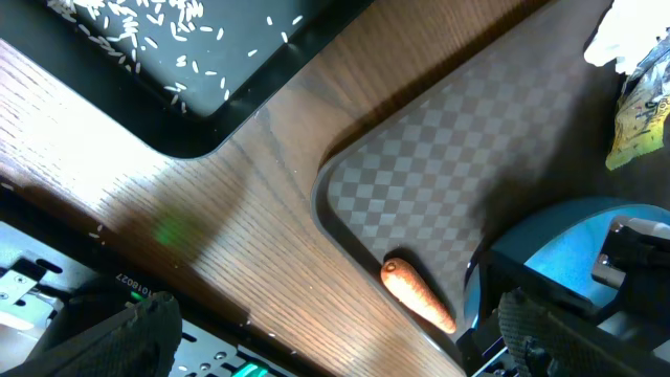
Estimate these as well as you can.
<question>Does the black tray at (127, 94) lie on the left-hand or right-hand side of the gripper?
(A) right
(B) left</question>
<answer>(B) left</answer>
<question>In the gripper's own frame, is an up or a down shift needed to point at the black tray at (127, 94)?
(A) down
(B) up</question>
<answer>(B) up</answer>
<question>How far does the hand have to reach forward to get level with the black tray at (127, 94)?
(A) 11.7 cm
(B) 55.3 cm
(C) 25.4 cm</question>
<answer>(A) 11.7 cm</answer>
